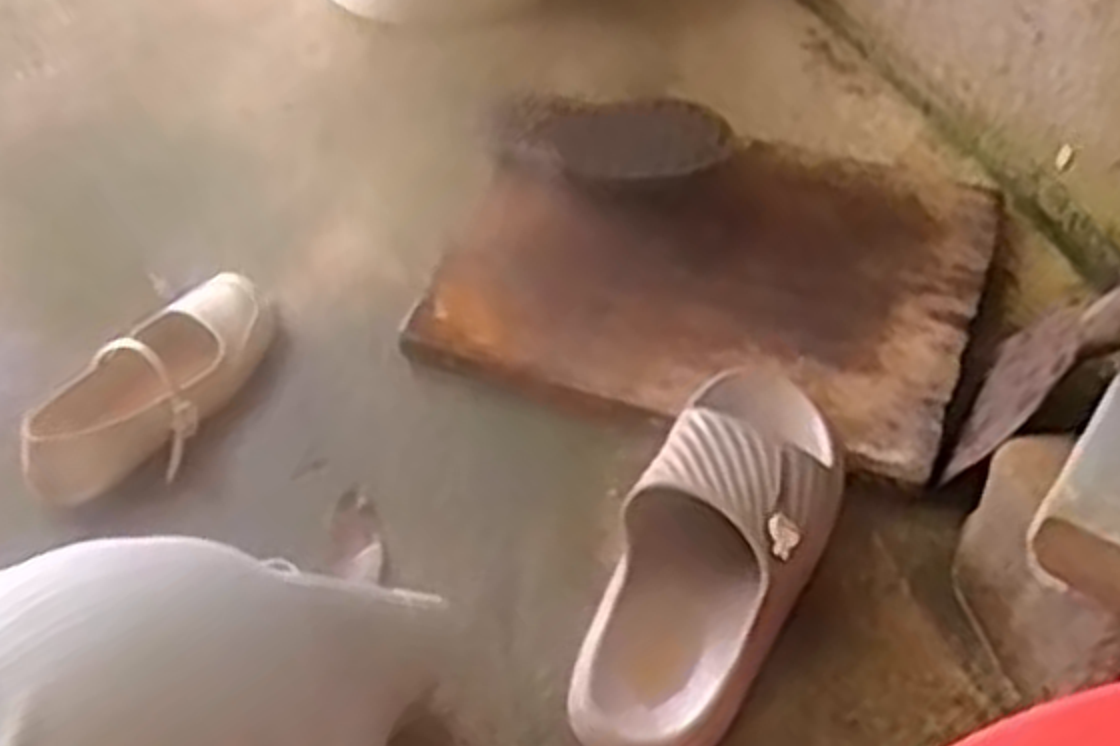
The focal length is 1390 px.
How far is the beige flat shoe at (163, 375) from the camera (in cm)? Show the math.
Edge pixels: (40, 499), (266, 296)
Physical size parallel to the image plane ≈ 20.5 cm
Apparent size = √((266 − 40)² + (499 − 296)²) = 304 px
Depth = focal length × physical size / apparent size = 1390 × 20.5 / 304 = 93.7 cm
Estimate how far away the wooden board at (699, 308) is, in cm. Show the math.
Edge pixels: (450, 240), (962, 370)
Physical size parallel to the image plane ≈ 37.5 cm
Apparent size = √((962 − 450)² + (370 − 240)²) = 528 px
Depth = focal length × physical size / apparent size = 1390 × 37.5 / 528 = 98.7 cm
